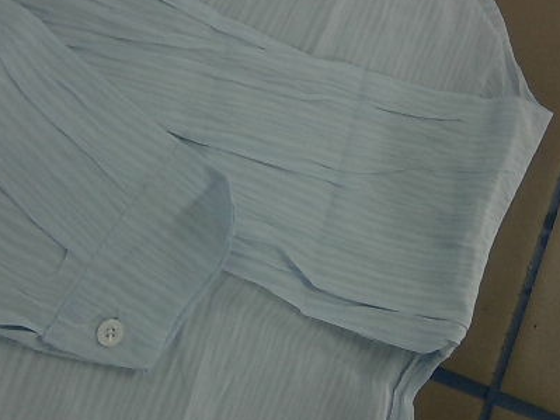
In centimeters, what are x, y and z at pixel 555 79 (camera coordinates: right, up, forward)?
(19.6, 9.3, 46.4)

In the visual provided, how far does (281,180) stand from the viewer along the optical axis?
34.5 centimetres

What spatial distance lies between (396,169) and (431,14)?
0.324 ft

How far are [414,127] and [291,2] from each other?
0.11m

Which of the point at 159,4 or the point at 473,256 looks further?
the point at 473,256

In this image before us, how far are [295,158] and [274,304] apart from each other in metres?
0.08

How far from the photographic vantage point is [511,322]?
0.46 metres

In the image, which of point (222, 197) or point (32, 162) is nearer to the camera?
point (32, 162)

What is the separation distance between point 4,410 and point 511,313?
12.90 inches

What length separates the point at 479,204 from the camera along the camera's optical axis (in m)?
0.41

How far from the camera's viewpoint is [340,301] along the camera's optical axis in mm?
367

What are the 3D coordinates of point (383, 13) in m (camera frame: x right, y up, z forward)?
(0.061, 0.115, 0.378)

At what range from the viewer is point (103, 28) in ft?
0.96

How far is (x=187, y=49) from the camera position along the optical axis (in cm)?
31.3

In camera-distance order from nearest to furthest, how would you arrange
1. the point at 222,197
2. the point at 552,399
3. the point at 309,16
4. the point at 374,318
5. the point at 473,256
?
the point at 222,197 → the point at 309,16 → the point at 374,318 → the point at 473,256 → the point at 552,399

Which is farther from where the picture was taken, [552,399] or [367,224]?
[552,399]

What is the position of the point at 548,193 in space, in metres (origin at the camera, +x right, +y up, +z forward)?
(0.192, 0.012, 0.468)

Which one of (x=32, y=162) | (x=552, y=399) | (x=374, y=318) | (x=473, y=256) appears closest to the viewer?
(x=32, y=162)

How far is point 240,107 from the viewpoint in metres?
0.33

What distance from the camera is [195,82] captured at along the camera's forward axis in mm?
317

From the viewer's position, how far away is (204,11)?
1.039 ft

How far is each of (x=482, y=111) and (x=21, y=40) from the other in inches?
11.05

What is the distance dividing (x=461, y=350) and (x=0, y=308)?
0.940 feet
